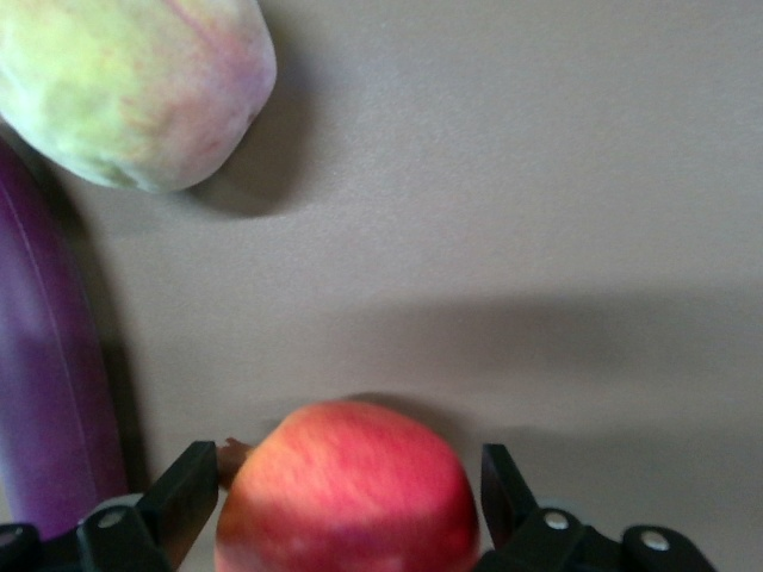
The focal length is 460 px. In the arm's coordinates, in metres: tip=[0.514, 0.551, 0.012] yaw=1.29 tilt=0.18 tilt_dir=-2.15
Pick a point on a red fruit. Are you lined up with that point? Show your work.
Red fruit: pixel (352, 493)
Going straight down, the gripper lands at: (354, 455)
Gap right in the picture: about 0.010 m
Gap up in the picture: about 0.011 m (measured in the arm's xy plane; from this camera angle, the point appears below the landing spot)
Picture right, in the arm's axes = (cos(yaw), sin(yaw)) = (cos(1.29), sin(1.29)) = (0.277, 0.961)
Picture up, in the arm's axes = (-sin(yaw), cos(yaw)) = (-0.961, 0.277)
Move = gap right * picture right + gap up * picture up = 0.010 * (0.277, 0.961) + 0.011 * (-0.961, 0.277) = (-0.008, 0.013) m
Target = tip + move = (0.514, 0.551) + (-0.008, 0.013) = (0.506, 0.564) m
Distance to move = sqrt((-0.008)^2 + 0.013^2) = 0.015 m
Lined up (within 0.02 m)? 0.015 < 0.02, so yes
